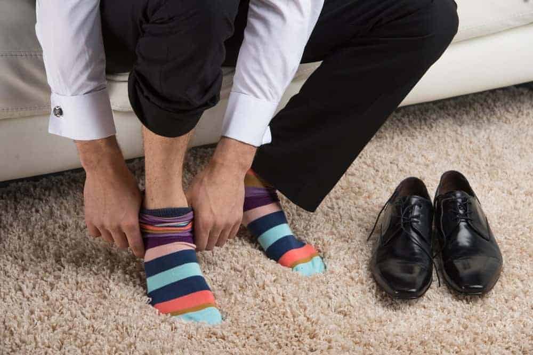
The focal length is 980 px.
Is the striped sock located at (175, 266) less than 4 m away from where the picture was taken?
Yes
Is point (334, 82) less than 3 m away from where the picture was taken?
Yes
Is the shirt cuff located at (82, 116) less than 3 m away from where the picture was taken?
Yes
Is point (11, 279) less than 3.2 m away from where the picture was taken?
Yes
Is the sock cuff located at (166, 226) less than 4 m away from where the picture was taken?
Yes
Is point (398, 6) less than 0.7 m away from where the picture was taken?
No
